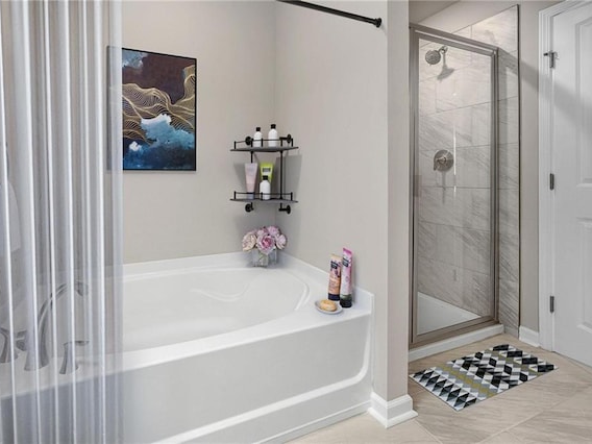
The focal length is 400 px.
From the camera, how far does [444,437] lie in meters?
1.72

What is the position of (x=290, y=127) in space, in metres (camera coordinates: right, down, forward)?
(-0.04, -0.63, 2.67)

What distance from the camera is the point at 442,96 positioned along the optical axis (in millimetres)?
2511

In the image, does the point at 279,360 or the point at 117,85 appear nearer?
the point at 117,85

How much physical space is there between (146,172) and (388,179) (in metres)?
1.53

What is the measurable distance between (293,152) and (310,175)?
0.92 ft

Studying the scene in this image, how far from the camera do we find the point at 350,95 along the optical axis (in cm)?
201

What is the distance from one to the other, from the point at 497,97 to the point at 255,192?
179cm

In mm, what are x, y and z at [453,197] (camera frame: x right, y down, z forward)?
(1044, -162, 2614)

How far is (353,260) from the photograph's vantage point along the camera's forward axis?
203 centimetres

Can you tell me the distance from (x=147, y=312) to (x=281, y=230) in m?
1.02

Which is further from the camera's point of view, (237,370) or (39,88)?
(237,370)

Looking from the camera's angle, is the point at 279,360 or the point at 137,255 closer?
the point at 279,360

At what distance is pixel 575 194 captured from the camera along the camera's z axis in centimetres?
230

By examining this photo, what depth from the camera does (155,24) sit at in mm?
2488

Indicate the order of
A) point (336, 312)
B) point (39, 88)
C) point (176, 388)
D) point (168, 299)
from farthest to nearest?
point (168, 299) > point (336, 312) > point (176, 388) > point (39, 88)

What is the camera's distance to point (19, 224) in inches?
43.6

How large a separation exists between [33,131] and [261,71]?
1.97 m

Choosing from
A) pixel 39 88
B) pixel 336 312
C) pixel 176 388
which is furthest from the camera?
pixel 336 312

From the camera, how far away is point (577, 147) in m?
2.28

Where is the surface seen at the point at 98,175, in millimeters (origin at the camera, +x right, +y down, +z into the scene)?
(-574, -135, 1186)

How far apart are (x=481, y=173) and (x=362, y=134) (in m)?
1.21

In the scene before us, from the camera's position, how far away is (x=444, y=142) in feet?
8.33
